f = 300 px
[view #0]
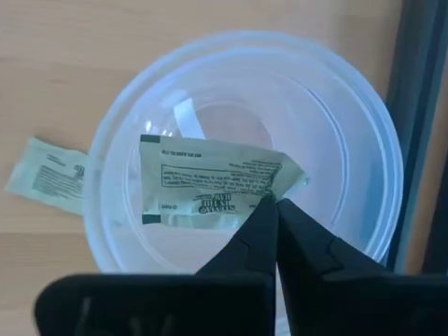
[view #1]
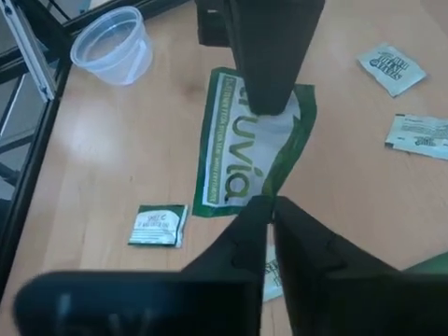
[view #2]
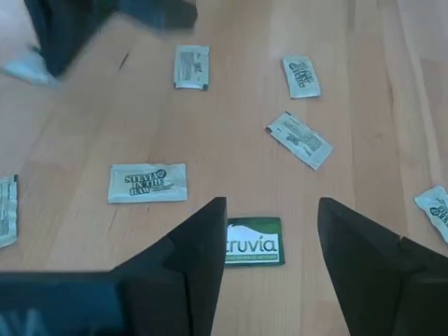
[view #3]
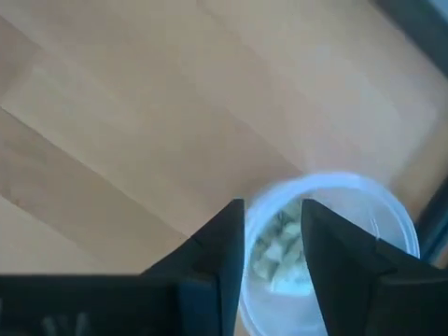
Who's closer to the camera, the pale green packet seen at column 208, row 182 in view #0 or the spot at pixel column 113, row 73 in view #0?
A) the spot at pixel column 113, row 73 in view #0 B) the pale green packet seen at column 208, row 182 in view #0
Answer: B
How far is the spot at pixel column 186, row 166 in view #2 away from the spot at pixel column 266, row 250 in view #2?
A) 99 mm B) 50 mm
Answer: A
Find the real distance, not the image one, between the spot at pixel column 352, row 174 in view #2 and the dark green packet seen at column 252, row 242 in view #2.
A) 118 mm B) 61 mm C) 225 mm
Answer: A
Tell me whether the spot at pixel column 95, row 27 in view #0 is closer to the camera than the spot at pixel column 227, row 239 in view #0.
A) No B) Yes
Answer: B
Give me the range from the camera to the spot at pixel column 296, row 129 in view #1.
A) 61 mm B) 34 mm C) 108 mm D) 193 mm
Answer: C
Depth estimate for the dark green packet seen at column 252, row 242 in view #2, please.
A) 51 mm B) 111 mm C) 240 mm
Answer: C
